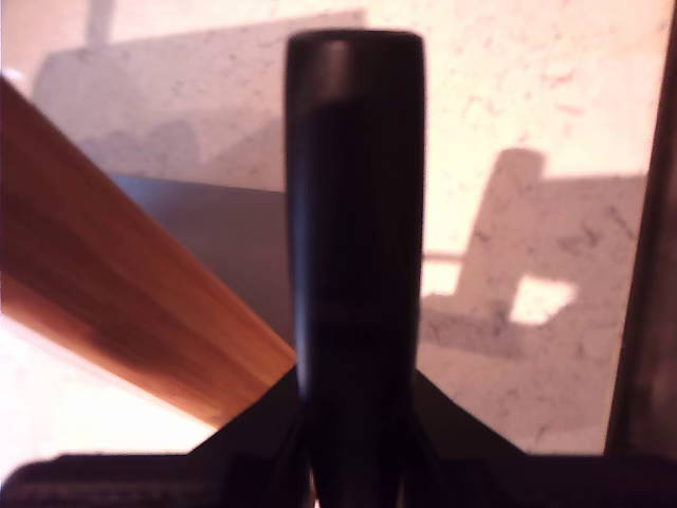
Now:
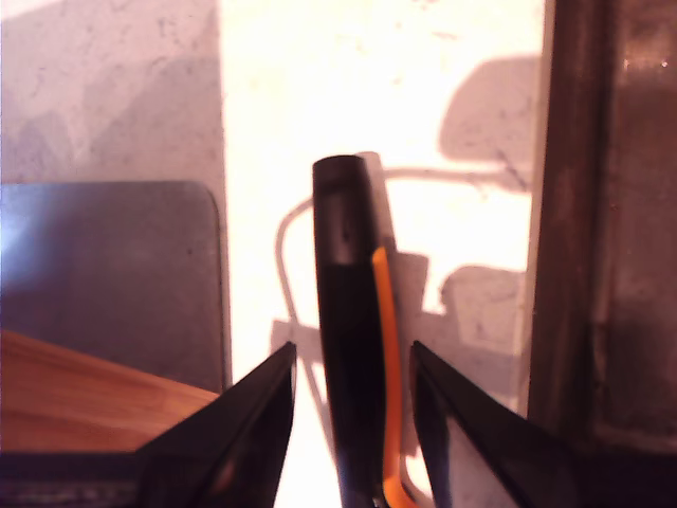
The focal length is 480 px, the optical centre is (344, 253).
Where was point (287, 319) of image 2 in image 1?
hidden
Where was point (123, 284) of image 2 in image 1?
[234, 275]
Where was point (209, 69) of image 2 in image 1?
hidden
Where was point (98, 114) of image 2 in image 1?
[231, 130]
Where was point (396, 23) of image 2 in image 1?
[526, 94]
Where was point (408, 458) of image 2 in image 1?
hidden
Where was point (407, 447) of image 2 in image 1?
hidden
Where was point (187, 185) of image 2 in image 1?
hidden
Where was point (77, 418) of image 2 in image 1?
[246, 365]
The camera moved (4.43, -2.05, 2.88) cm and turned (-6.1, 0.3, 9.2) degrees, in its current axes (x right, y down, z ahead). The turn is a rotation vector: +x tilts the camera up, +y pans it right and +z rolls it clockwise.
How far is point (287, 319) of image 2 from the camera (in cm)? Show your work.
Match in image 1: hidden, so can't triangulate
Depth ≈ 17.9 cm
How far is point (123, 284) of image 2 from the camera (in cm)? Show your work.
Match in image 1: (234, 275)
Lens distortion: small
Without the rotation = (234, 275) rotated by (6.1, -0.3, -9.2) degrees = (232, 242)
Parallax in x = 232 - 123 = 109 px
Pixels from centre = 232 - 344 = -112 px
Depth = (focal length · move right - pixels from centre · move ahead) / parallax = (480 · 4.43 - (-112) · 2.88) / 109 = (2126.4 - (-322.56)) / 109 = 2448.96 / 109 = 22.5 cm
